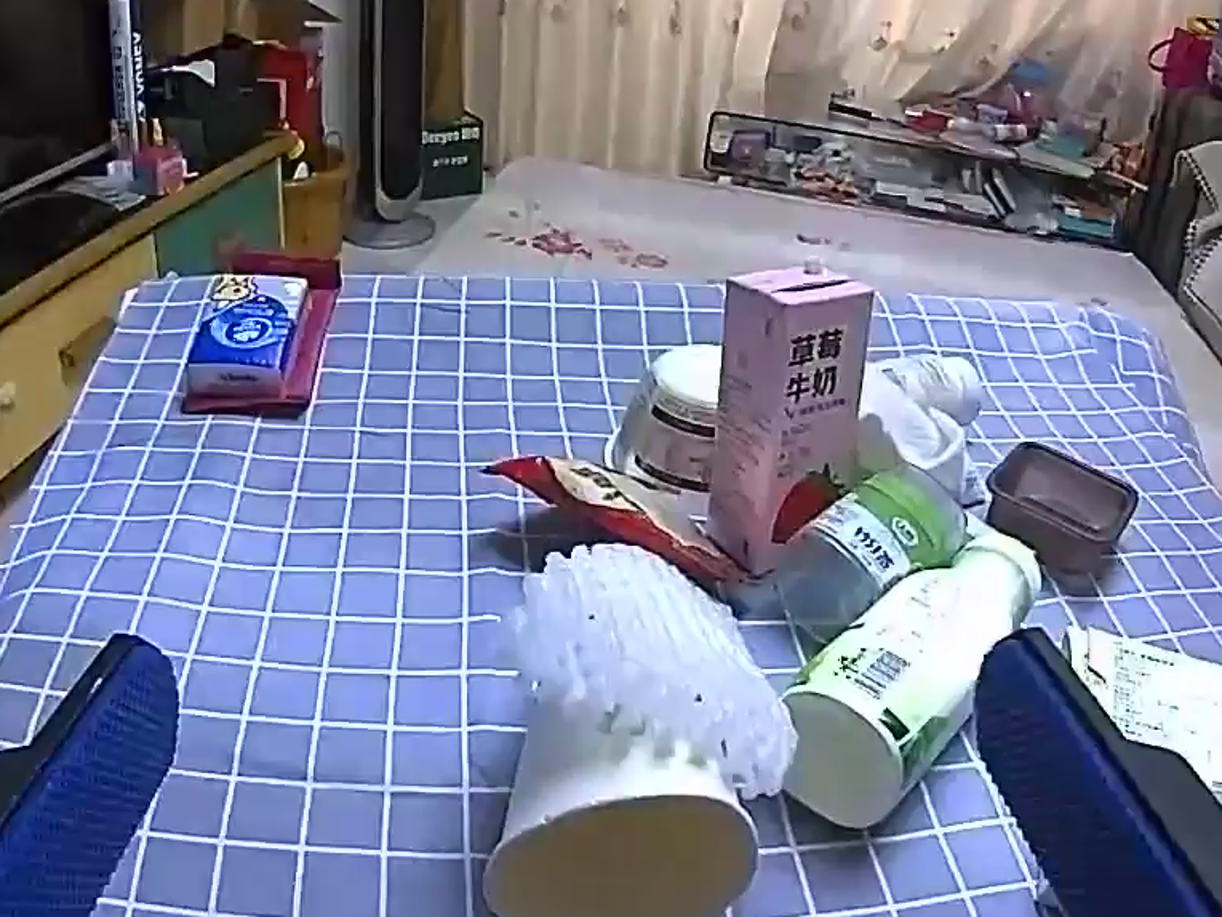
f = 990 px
> Pulling the blue tissue pack toward the side edge of the photo it's farthest from: left or right?
Right
> One statement says the blue tissue pack is right of the image centre; another says it is left. Which should be accepted, the second or the first?
The second
